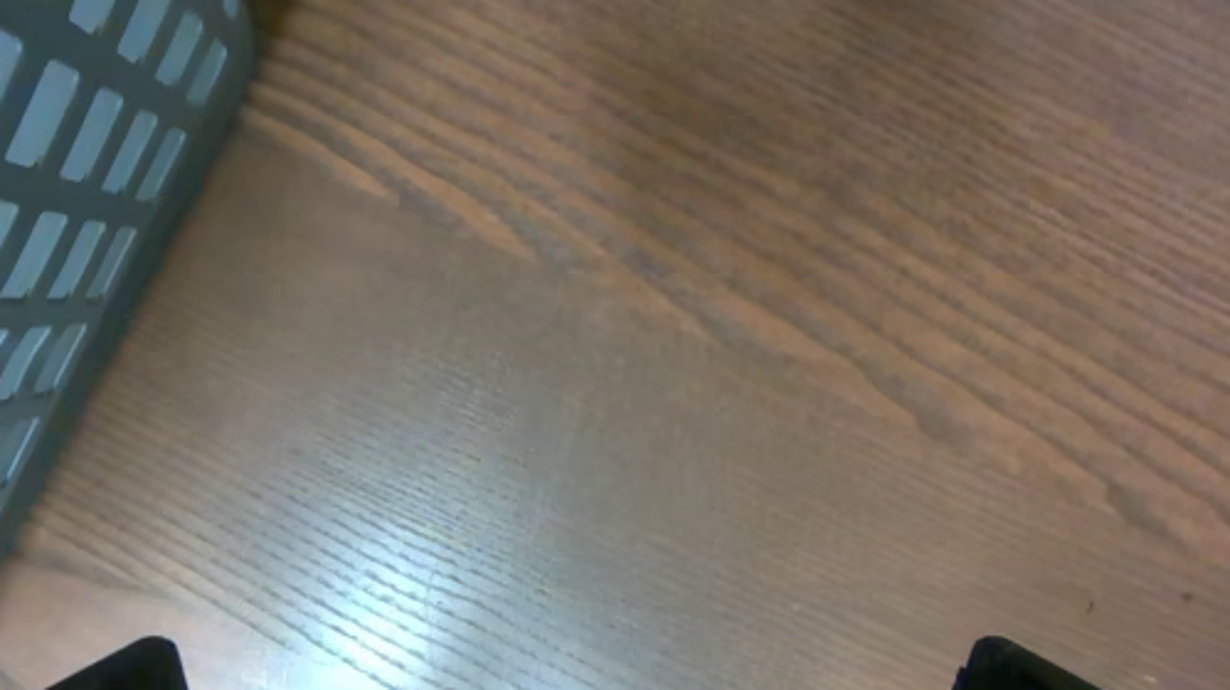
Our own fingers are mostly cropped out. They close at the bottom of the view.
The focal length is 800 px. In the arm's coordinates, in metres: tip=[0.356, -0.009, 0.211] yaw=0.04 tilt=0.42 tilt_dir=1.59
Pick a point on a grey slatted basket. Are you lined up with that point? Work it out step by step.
Grey slatted basket: pixel (6, 92)
Going straight down, the gripper lands at: (554, 471)
Error right in the image ≈ -0.123 m
Error up in the image ≈ 0.100 m
Image right, in the arm's axes = (cos(yaw), sin(yaw)) = (cos(0.04), sin(0.04)) = (0.999, 0.040)
Image up, in the arm's axes = (-sin(yaw), cos(yaw)) = (-0.040, 0.999)
Move = error right × image right + error up × image up = -0.123 × (0.999, 0.040) + 0.100 × (-0.040, 0.999) = (-0.127, 0.095) m
New position = tip + move = (0.356, -0.009) + (-0.127, 0.095) = (0.229, 0.086) m
Distance to move = √((-0.127)² + 0.095²) = 0.159 m
Lined up (within 0.02 m)? 0.159 ≥ 0.02, so no
